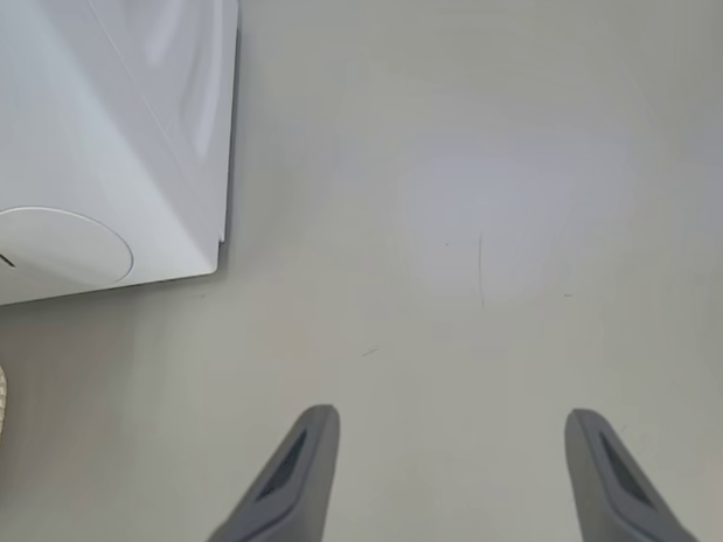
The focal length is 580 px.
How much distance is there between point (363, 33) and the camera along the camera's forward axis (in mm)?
695

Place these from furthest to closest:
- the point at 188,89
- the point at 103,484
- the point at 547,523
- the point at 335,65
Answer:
1. the point at 335,65
2. the point at 188,89
3. the point at 103,484
4. the point at 547,523

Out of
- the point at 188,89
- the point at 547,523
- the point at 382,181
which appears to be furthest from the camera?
the point at 382,181

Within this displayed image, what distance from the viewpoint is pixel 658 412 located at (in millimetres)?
390

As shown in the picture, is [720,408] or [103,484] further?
[103,484]

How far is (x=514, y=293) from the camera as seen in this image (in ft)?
1.544

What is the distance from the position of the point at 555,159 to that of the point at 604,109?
0.281 feet

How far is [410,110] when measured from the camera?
24.17 inches

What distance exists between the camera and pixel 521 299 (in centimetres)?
46.6

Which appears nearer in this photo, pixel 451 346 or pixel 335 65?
pixel 451 346

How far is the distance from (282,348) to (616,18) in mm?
522

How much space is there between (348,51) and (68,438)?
1.597 feet

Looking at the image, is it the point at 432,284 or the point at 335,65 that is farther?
the point at 335,65

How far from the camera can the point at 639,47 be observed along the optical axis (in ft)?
2.005

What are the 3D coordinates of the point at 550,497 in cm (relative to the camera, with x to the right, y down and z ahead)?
(13.0, 15.6, 37.3)

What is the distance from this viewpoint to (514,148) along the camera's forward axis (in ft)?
1.837

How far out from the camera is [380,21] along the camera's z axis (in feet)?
2.305

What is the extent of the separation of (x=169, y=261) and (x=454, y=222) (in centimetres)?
24.7

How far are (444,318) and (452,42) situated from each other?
35.3cm

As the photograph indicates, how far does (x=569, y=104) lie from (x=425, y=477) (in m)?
0.402

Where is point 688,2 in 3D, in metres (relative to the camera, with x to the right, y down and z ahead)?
(0.372, -0.307, 0.639)

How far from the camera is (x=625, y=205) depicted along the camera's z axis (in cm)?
50.0

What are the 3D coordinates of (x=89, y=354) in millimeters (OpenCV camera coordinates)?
(-234, 74, 521)
